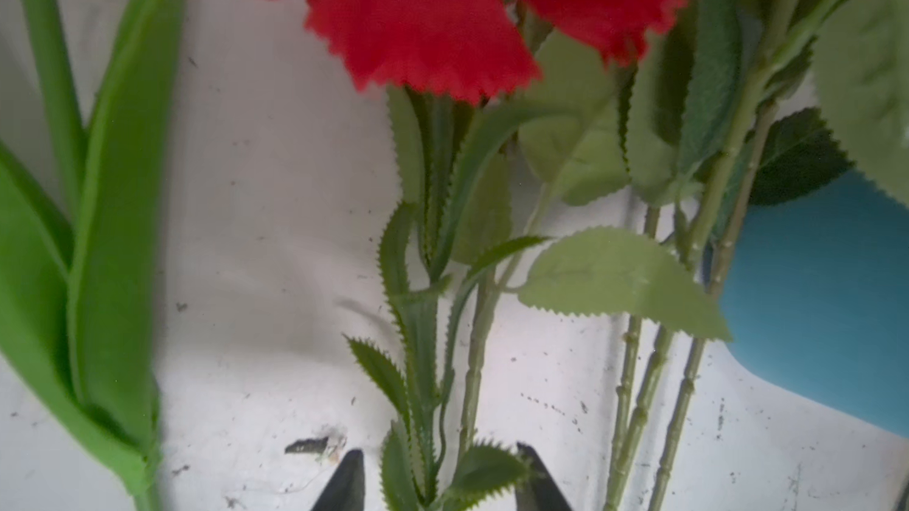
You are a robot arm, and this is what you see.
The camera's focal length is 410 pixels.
<question>Okay so which is closer to the fingers, the red carnation or the blue vase?</question>
<answer>The red carnation</answer>
